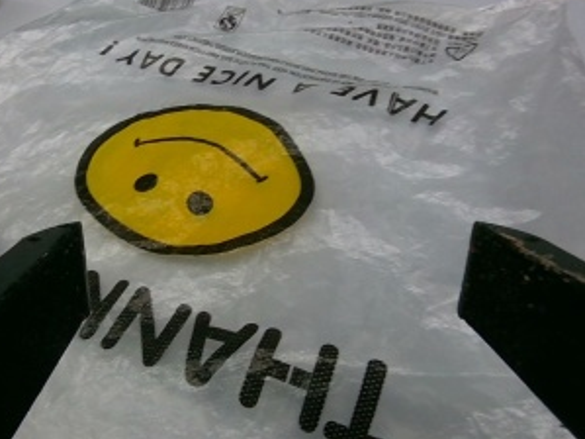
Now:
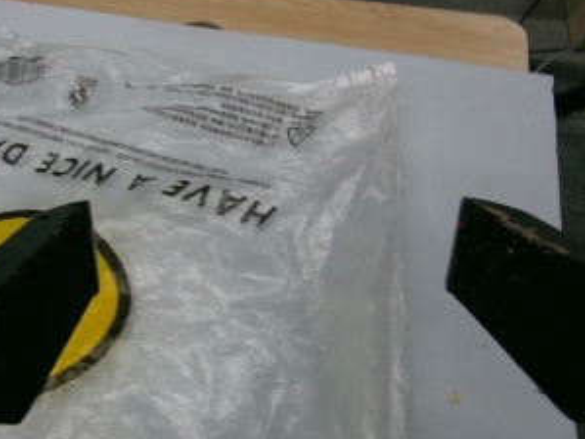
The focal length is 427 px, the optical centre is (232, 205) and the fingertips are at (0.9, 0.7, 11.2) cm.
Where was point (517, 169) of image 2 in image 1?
out of view
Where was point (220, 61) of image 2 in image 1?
out of view
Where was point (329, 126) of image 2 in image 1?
[491, 44]
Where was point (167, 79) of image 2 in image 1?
[318, 5]
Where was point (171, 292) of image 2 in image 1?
[350, 174]
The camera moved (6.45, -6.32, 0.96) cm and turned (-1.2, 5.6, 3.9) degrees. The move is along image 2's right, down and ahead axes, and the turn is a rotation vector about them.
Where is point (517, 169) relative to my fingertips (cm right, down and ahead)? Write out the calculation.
Same point in image 1: out of view, so can't triangulate
Depth: about 22.1 cm
Right of the camera: about 14.9 cm
Down from the camera: about -1.9 cm
Offset = (right, down, depth) - fingertips = (14.9, -1.9, 22.1) - (0.9, 0.7, 11.2) = (14.0, -2.6, 10.9) cm
If I closed now, would that point be between the fingertips? no
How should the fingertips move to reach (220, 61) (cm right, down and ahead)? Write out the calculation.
Same point in image 1: out of view, so can't triangulate
Depth: about 30.2 cm
Right of the camera = (x - centre x) * depth / focal length = (220 - 232) * 30.2 / 427 = -0.8 cm
Down from the camera = (y - centre y) * depth / focal length = (61 - 205) * 30.2 / 427 = -10.2 cm
Offset = (right, down, depth) - fingertips = (-0.8, -10.2, 30.2) - (0.9, 0.7, 11.2) = (-1.7, -10.9, 19.0) cm
If I closed now, would that point be between the fingertips? no
